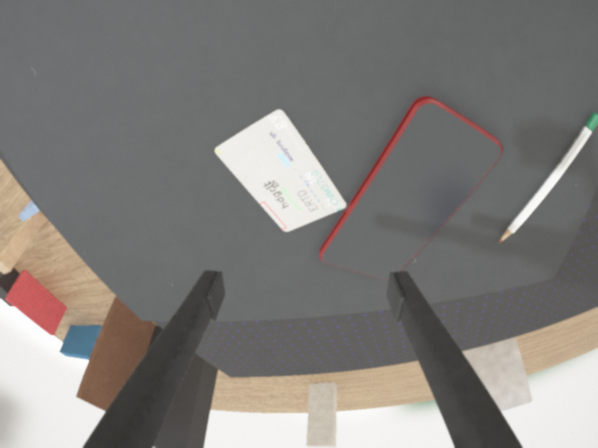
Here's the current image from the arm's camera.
Seen from the camera, the phone at column 411, row 189 lies at a depth of 19.4 centimetres.
Between the spot at column 385, row 266 and the card at column 281, row 172, the more distant from the lens is the spot at column 385, row 266.
Ranking the spot at column 579, row 312 and the pencil at column 553, row 175 by depth, the farther comes out as the spot at column 579, row 312.
Compared with the spot at column 318, row 30, the spot at column 455, row 123 is farther from the lens by 2.1 centimetres.
The depth of the spot at column 45, row 97 is 16.0 centimetres.
The estimated depth of the spot at column 469, row 55 from the camera is 13.6 centimetres.
As far as I can tell, the spot at column 337, row 95 is 16.3 centimetres from the camera.
